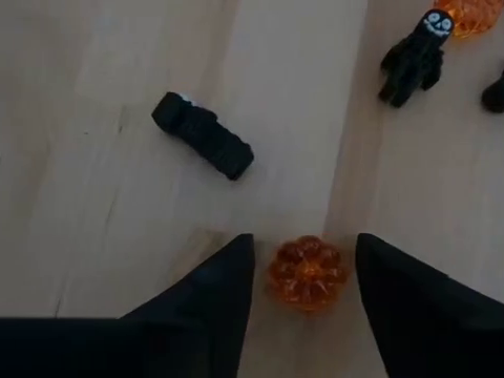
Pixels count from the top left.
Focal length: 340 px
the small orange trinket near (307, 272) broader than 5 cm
No
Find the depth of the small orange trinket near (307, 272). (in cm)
10.3
